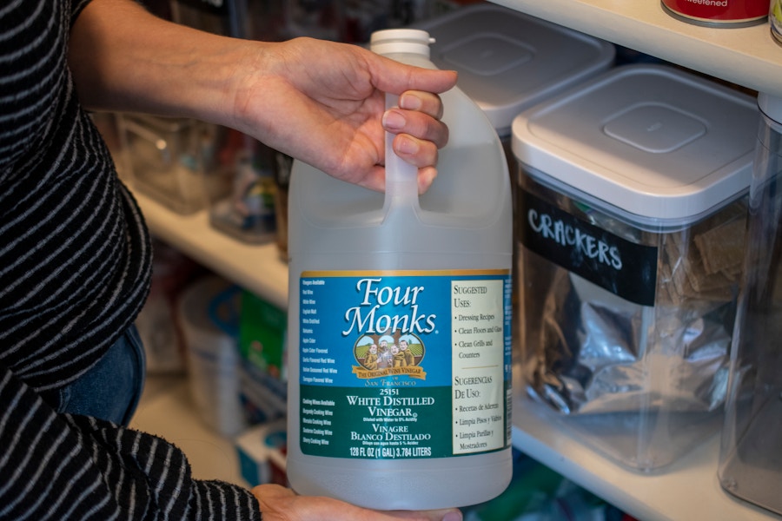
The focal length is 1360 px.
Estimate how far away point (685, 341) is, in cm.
93.6
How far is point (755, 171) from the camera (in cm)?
86.4
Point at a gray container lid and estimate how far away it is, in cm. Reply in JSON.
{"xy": [644, 143], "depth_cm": 91.6}
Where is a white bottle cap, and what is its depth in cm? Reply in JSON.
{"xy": [401, 42], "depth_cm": 90.2}
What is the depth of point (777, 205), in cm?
86.0
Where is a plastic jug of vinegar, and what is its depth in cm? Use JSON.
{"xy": [402, 321], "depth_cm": 85.9}
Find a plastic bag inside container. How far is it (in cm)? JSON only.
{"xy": [631, 333], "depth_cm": 93.2}
